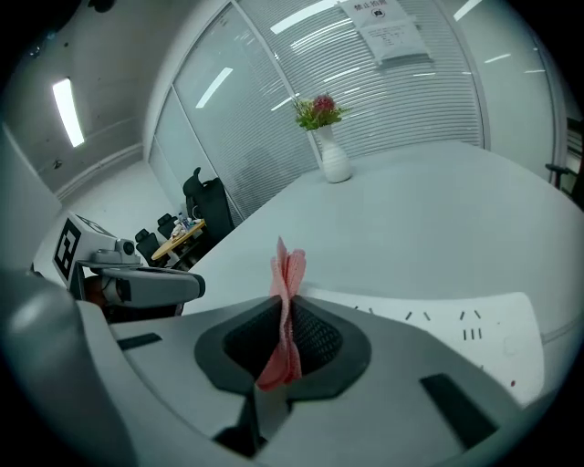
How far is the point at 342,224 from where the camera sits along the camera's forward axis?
0.836 feet

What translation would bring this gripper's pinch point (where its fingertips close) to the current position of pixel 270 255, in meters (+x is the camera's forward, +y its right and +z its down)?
(0.161, -0.030, 0.001)

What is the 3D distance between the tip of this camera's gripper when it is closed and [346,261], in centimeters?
11.4

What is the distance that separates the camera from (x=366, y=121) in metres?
0.616

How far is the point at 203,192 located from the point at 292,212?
40.15 inches

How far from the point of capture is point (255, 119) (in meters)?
0.906

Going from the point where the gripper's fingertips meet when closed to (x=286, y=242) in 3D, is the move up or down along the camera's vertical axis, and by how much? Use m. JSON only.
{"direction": "up", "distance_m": 0.025}

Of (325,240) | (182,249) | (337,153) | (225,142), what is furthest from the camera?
(182,249)

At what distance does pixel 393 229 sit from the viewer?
0.184 metres

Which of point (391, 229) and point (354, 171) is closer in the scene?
point (391, 229)

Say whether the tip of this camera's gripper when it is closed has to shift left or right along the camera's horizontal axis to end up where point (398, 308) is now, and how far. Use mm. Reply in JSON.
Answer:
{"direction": "right", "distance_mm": 91}

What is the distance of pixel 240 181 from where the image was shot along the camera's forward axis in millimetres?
1397

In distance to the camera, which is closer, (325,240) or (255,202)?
(325,240)

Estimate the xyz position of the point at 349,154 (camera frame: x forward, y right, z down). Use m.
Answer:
(0.768, 0.385, -0.470)

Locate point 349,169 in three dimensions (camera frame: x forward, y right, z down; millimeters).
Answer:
(457, 223, -218)

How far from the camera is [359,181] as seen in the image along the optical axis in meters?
0.402

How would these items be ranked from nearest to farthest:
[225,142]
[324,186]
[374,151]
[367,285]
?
[367,285]
[324,186]
[374,151]
[225,142]

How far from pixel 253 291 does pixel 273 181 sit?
44.24 inches

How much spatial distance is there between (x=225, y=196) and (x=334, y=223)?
38.28 inches

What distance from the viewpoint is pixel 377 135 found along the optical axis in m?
0.629

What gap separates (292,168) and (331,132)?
0.651m

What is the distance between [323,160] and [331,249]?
38.8 cm

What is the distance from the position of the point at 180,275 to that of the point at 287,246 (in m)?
0.195

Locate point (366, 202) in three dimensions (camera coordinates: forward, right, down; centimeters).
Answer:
(28.2, 17.3, -5.8)

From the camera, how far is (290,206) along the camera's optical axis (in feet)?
1.547

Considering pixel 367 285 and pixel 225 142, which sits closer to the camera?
pixel 367 285

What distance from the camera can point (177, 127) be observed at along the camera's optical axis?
4.311 feet
